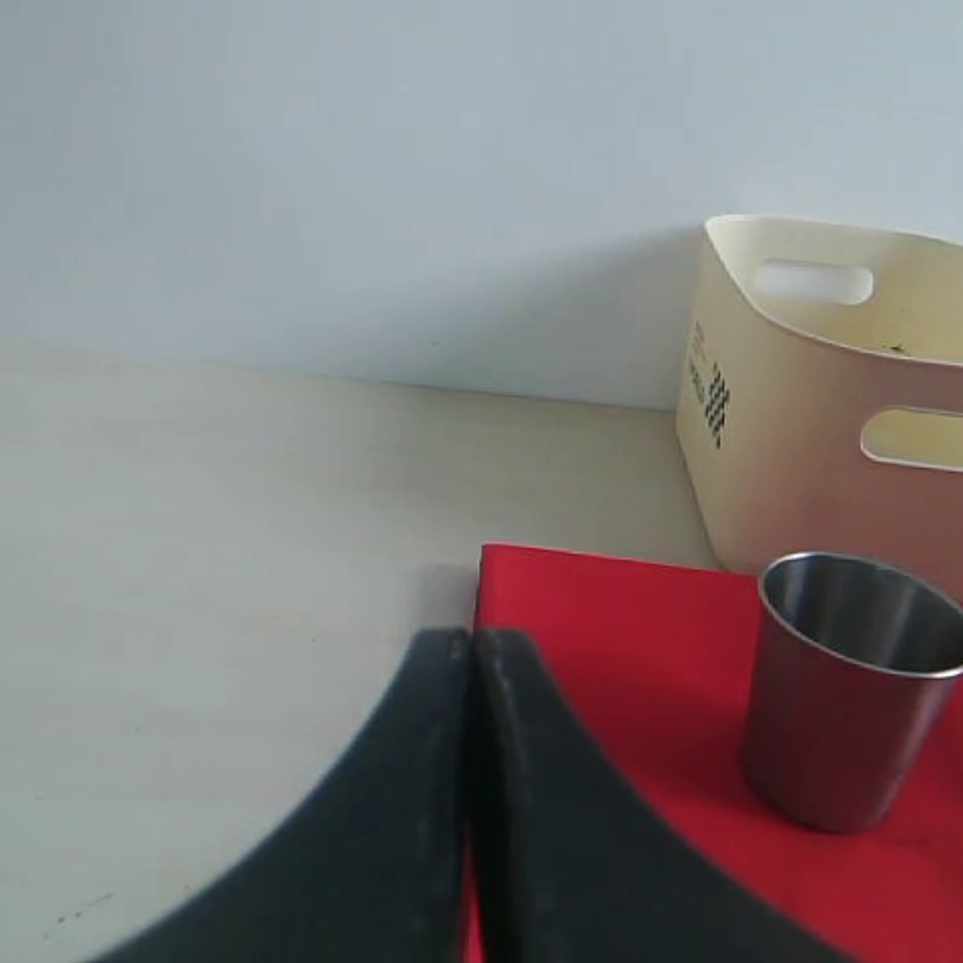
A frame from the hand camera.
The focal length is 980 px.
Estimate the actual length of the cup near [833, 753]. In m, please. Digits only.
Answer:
0.099
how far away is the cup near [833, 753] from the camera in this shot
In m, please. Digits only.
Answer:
0.341
